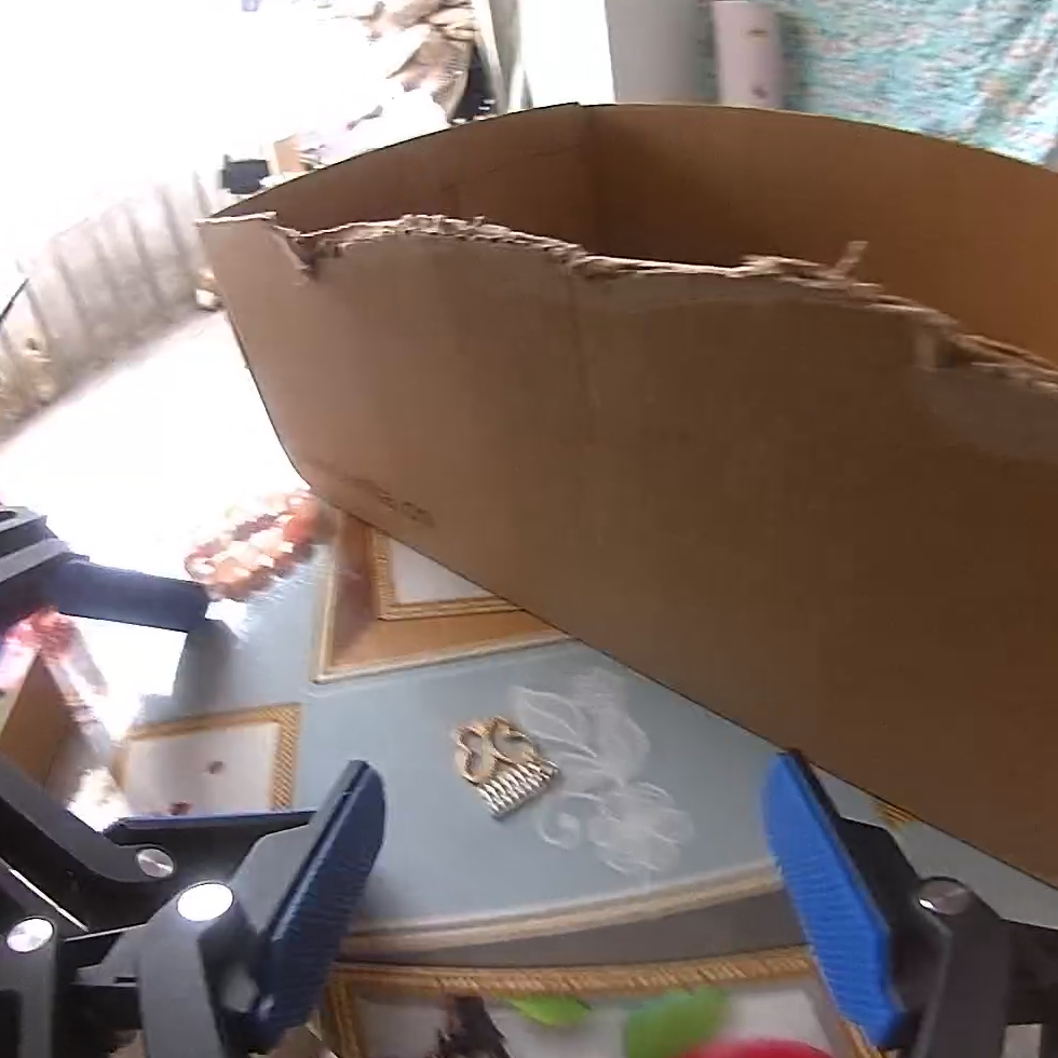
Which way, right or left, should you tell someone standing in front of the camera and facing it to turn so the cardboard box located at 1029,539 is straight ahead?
left
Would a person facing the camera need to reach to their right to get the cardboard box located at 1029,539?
no
